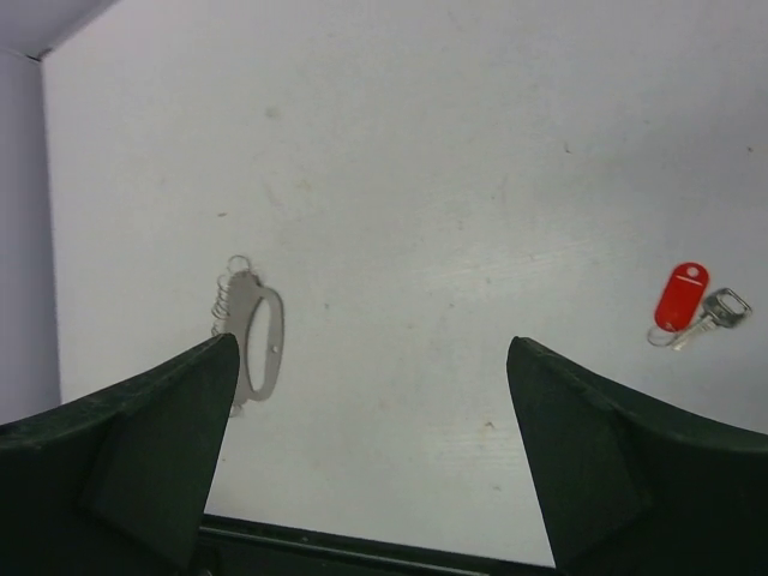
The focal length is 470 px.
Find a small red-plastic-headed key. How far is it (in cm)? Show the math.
Pixel: (687, 285)
Edges: (667, 330), (696, 263)
Apparent size = √((696 − 667)² + (330 − 263)²) = 73 px
Real size ≈ 4.9 cm
Distance from the camera = focal length × real size / apparent size = 470 × 4.9 / 73 = 31.5 cm
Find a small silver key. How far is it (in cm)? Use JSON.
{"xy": [726, 311], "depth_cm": 30.3}
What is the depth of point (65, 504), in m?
0.067
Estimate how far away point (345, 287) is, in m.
0.459
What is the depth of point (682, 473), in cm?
6.5
